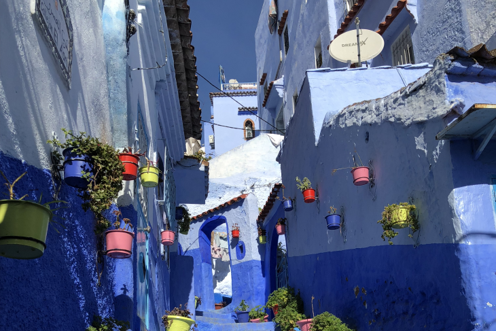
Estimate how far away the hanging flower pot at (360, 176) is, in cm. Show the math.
Edge pixels: (360, 166), (360, 185)
Physical span ~ 27.6 cm
Span in the image = 185 - 166 = 19 px
Focal length ~ 520 px
Depth = focal length * physical span / span in the image = 520 * 27.6 / 19 = 755.4 cm
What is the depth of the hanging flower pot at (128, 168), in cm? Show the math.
Edge pixels: (128, 153), (128, 180)
Physical span ~ 28.8 cm
Span in the image = 180 - 153 = 27 px
Depth = focal length * physical span / span in the image = 520 * 28.8 / 27 = 554.7 cm
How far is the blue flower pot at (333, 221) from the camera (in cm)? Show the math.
Edge pixels: (332, 214), (332, 229)
Physical span ~ 26.2 cm
Span in the image = 229 - 214 = 15 px
Depth = focal length * physical span / span in the image = 520 * 26.2 / 15 = 908.3 cm
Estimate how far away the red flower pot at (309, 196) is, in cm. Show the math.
Edge pixels: (309, 188), (309, 203)
Physical span ~ 28.8 cm
Span in the image = 203 - 188 = 15 px
Depth = focal length * physical span / span in the image = 520 * 28.8 / 15 = 998.4 cm
